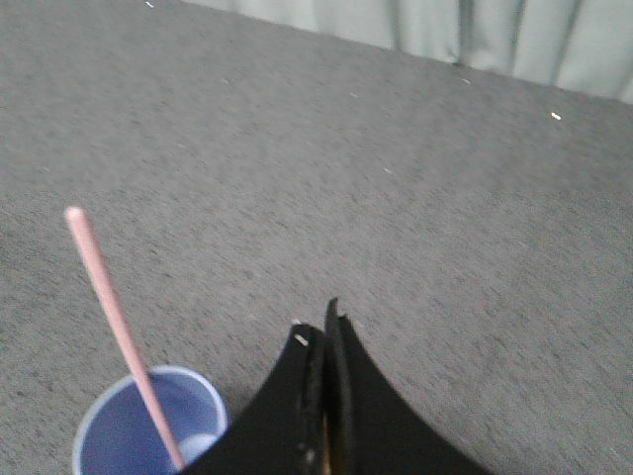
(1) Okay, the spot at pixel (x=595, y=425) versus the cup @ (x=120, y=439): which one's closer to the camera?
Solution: cup @ (x=120, y=439)
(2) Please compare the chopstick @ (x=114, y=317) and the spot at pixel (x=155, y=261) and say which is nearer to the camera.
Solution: chopstick @ (x=114, y=317)
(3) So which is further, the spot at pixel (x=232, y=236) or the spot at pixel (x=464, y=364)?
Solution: spot at pixel (x=232, y=236)
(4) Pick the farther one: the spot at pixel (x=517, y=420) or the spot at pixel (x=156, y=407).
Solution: spot at pixel (x=517, y=420)
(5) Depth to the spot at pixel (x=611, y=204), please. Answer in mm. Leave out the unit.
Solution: 457
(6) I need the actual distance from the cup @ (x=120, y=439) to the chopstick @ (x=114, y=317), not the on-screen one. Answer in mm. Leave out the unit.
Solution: 94
